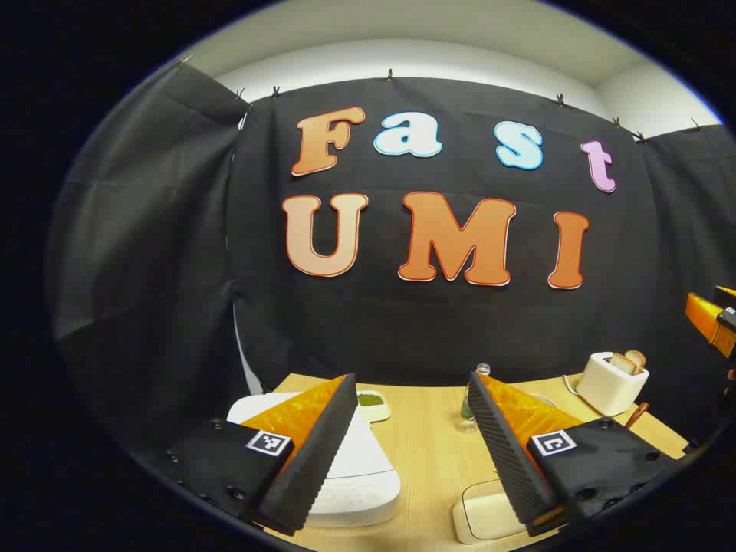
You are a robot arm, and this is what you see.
nearer item, the point at column 384, row 287 vs the point at column 487, row 258: The point at column 487, row 258
nearer item, the point at column 331, row 293 vs the point at column 478, row 241: The point at column 478, row 241
the point at column 547, row 166 distance from lens: 57.8 cm
distance from camera to the point at column 550, row 366: 57.2 cm
the point at column 455, row 154 camera depth: 66.5 cm
